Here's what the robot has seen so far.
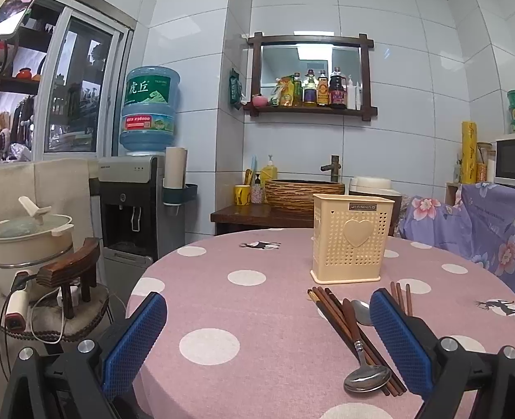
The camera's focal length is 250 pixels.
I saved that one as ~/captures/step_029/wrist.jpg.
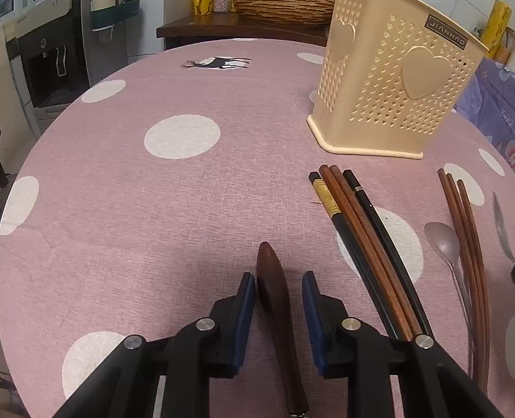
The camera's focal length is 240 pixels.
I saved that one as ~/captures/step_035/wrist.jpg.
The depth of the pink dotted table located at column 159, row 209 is 155 millimeters.
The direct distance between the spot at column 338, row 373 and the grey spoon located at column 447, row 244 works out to 159 millimeters.
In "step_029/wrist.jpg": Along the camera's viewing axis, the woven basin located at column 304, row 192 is 1032 millimeters out.
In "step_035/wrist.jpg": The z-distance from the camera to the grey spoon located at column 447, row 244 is 153 millimeters.
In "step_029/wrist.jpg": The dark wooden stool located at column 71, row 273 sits 406 millimeters from the camera.
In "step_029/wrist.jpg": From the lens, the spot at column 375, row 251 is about 421 millimeters away.
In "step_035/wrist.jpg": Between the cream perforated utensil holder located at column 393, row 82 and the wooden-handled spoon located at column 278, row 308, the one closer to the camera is the wooden-handled spoon.
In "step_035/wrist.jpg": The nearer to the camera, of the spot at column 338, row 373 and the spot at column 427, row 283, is the spot at column 338, row 373.
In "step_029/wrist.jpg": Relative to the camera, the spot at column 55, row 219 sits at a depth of 563 millimeters.
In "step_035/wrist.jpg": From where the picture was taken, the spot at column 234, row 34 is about 592 millimeters away.
